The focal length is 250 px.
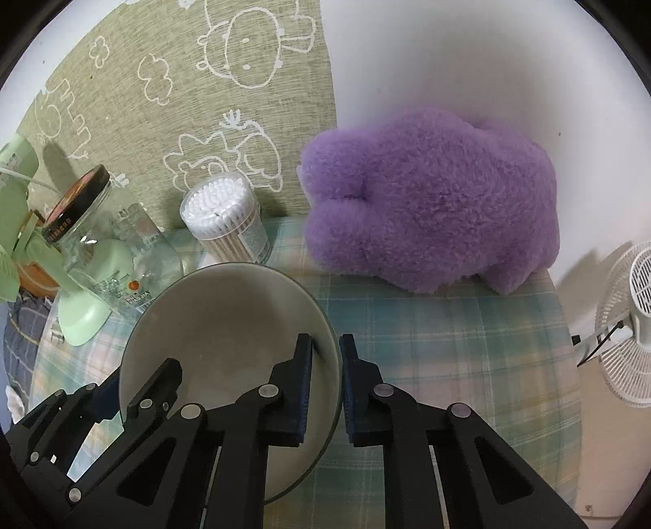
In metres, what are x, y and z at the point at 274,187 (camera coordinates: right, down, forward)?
(-0.049, -0.090, 0.232)

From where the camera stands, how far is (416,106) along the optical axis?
154 millimetres

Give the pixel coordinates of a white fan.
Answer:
[634,325]

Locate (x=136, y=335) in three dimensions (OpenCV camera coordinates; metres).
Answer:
(-0.110, 0.033, 0.115)

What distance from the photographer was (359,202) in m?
0.166

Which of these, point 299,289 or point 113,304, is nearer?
point 299,289

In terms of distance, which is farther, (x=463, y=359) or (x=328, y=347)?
(x=463, y=359)

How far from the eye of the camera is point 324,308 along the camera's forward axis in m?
0.190

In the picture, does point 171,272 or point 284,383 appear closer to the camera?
point 284,383

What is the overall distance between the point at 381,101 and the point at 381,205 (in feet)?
0.294

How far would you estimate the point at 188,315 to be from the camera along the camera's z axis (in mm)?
138

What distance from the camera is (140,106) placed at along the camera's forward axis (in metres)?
0.143

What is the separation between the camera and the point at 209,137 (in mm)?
184

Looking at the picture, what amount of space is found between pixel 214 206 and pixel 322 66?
13.3 centimetres

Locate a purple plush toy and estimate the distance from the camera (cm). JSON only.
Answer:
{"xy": [431, 195], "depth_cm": 13.6}

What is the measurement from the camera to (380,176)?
15.1cm

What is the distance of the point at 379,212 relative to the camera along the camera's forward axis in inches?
6.23

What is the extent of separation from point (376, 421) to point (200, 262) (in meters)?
0.227

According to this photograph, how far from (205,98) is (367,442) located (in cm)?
24.6
